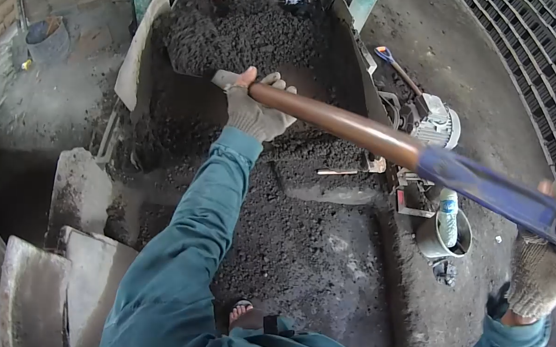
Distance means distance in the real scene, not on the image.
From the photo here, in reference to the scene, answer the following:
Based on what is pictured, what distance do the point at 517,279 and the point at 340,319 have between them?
50.12 inches

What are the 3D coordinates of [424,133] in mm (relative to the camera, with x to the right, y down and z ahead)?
(655, -189, 1165)

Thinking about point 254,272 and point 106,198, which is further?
point 254,272

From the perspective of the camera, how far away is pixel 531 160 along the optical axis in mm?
1791

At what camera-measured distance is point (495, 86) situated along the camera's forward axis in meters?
2.140

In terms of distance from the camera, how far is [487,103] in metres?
1.966

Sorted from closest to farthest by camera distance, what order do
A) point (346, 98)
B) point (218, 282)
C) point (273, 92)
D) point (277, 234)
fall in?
point (273, 92) < point (346, 98) < point (218, 282) < point (277, 234)

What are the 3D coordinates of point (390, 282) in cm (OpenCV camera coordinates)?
(56.2, 56.5, 130.6)

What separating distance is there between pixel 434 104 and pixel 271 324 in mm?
1132

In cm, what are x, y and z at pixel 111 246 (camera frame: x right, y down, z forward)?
(-67.1, 27.0, 96.7)

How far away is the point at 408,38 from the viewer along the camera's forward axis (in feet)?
7.160

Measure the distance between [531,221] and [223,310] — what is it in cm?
127.6

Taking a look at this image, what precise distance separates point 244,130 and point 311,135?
256mm

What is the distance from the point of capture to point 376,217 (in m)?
1.512

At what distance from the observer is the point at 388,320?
4.144 ft

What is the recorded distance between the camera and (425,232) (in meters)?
1.262

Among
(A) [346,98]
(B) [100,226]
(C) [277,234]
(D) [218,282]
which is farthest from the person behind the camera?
(C) [277,234]

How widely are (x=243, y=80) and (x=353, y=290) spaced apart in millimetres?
1240

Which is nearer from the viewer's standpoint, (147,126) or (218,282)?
(147,126)

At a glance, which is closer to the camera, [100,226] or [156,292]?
[156,292]

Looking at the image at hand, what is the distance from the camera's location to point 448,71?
2.081 m

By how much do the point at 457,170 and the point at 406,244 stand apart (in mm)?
1207

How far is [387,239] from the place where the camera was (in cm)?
139.4
